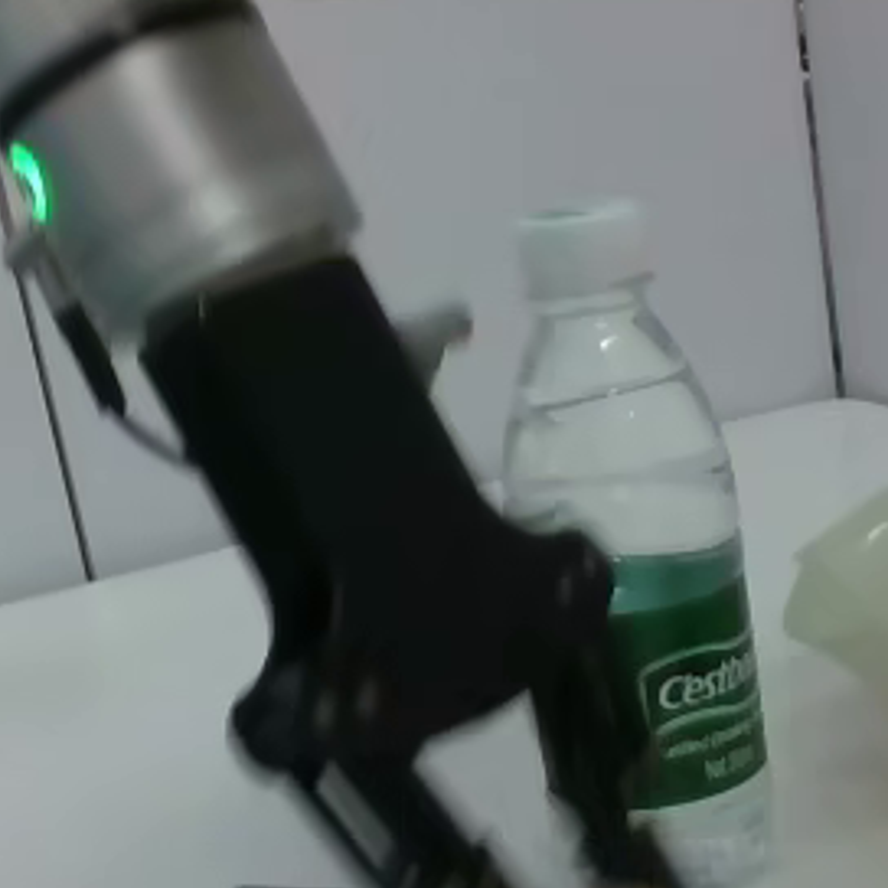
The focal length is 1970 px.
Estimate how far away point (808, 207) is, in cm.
100.1
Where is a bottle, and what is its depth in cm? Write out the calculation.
Location: (618, 461)
Edges: (574, 209), (686, 882)
Apparent size = √((686 − 574)² + (882 − 209)²) = 682 px
True size ≈ 17.3 cm
Distance from the camera = focal length × true size / apparent size = 1970 × 17.3 / 682 = 50.0 cm
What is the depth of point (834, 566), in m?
0.594
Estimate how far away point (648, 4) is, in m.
0.952
